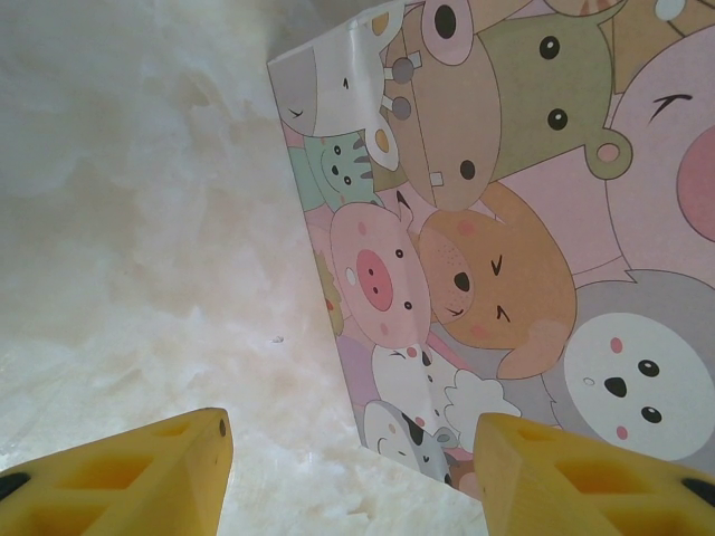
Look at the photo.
Do you think point column 167, row 168 or point column 546, row 314 is closer to the camera?
[1] point column 167, row 168
[2] point column 546, row 314
[2]
Can you tell how far point column 112, row 147 is from the camera?
[1] 228 mm
[2] 64 mm
[3] 149 mm
[4] 97 mm
[3]
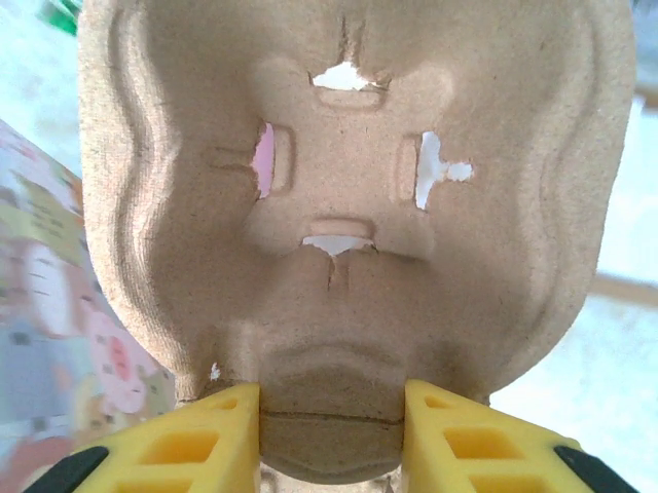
Do you think point column 628, row 341 or point column 357, row 195 is closer to the camera?
[1] point column 628, row 341
[2] point column 357, row 195
[2]
Can you tell how far point column 24, row 405 is from the camera?
[1] 269 mm
[2] 154 mm
[3] 88 mm
[2]
